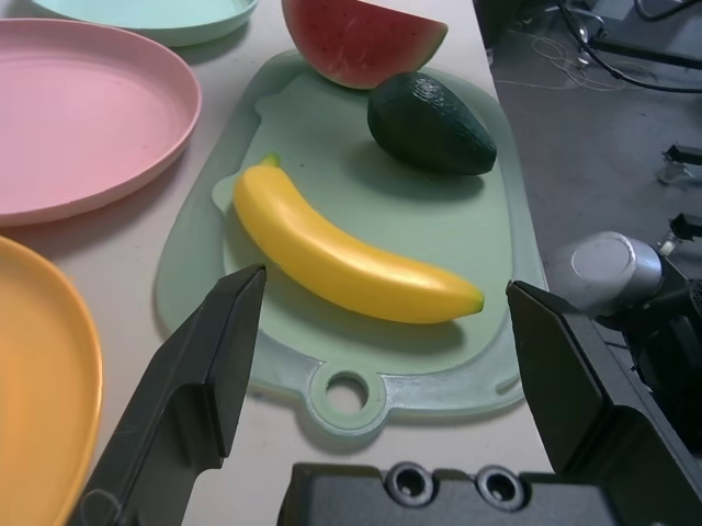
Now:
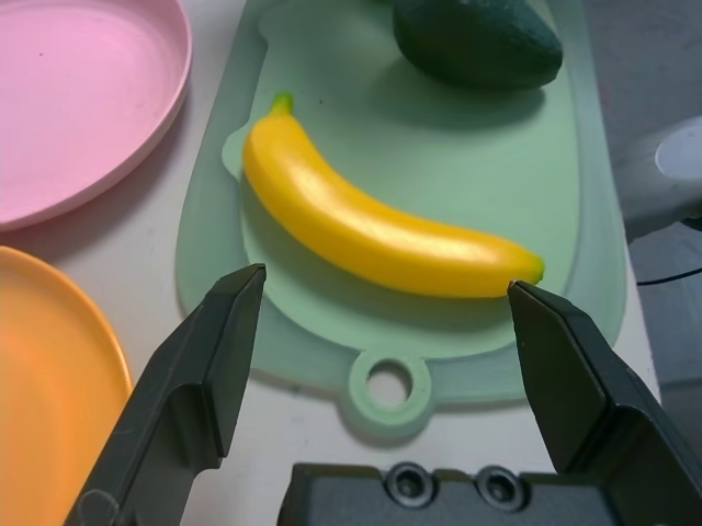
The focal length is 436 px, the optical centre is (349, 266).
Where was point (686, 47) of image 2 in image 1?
[592, 194]
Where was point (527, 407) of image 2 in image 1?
[470, 422]
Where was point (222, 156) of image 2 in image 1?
[212, 193]
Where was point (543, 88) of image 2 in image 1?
[482, 177]
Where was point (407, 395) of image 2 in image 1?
[362, 405]
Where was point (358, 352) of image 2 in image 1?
[319, 363]
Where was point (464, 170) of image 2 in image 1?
[419, 229]
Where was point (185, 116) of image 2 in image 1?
[182, 160]
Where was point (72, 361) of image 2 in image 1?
[42, 347]
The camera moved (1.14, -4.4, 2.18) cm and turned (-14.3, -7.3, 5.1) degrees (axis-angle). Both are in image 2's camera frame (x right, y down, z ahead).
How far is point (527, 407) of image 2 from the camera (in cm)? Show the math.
Same point in image 1: (470, 422)
Lens distortion: small
Corrected for the turn = (470, 422) rotated by (14.3, 7.3, -5.1) degrees = (533, 298)
Shift in y = 298 - 407 = -109 px
Pixels from centre = 298 - 266 = 32 px
Depth = (focal length * move down - pixels from centre * move ahead) / shift = (436 * (-4.4) - 32 * 2.18) / (-109) = (-1918.4 - 69.76) / (-109) = -1988.16 / (-109) = 18.2 cm
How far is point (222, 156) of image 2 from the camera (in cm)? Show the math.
Same point in image 1: (212, 193)
Lens distortion: small
Corrected for the turn = (212, 193) rotated by (14.3, 7.3, -5.1) degrees = (253, 89)
Shift in y = 89 - 156 = -67 px
Pixels from centre = 89 - 266 = -177 px
Depth = (focal length * move down - pixels from centre * move ahead) / shift = (436 * (-4.4) - (-177) * 2.18) / (-67) = (-1918.4 - (-385.86)) / (-67) = -1532.54 / (-67) = 22.9 cm
